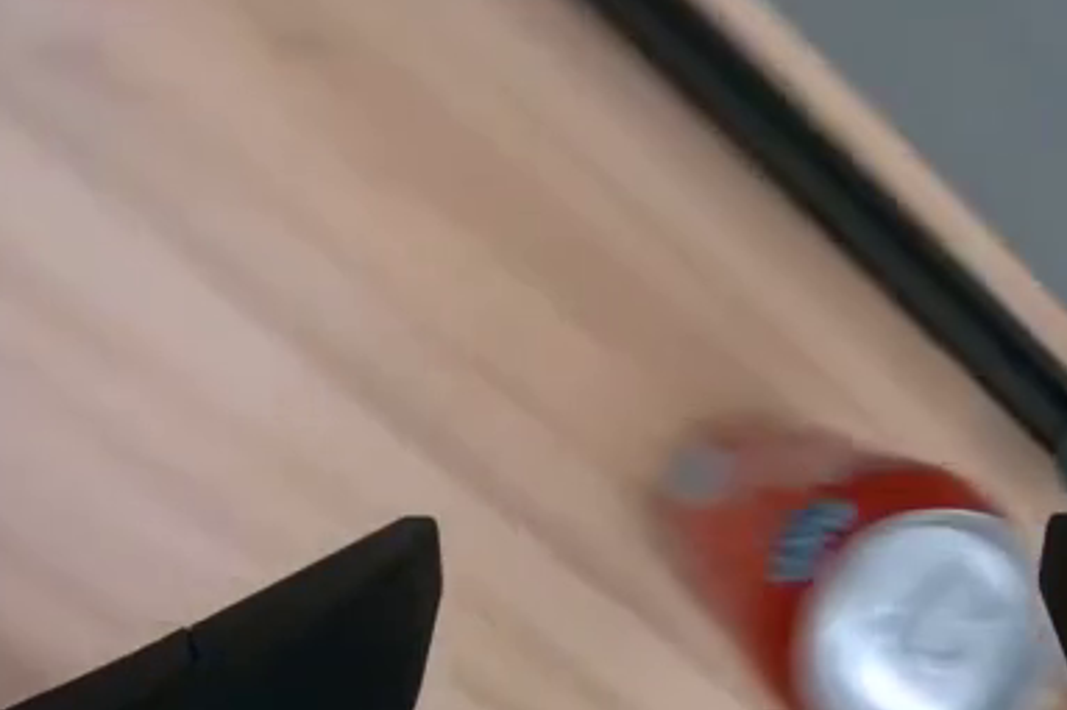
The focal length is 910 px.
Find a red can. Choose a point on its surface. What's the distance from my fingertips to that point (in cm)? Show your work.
Where the fingertips would meet: pixel (756, 545), depth ~ 10.9 cm
Red can: pixel (862, 572), depth ~ 17.5 cm
Ahead = object depth - fingertip depth = 17.5 - 10.9 = 6.6 cm
Right of the fingertips ~ 2.7 cm
Down from the fingertips ~ 1.6 cm
Straight-line distance = sqrt(ahead**2 + right**2 + down**2) = sqrt(6.6**2 + 2.7**2 + 1.6**2) = 7.3 cm
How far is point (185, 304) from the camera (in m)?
0.26
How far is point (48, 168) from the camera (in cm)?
24.6
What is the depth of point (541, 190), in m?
0.28
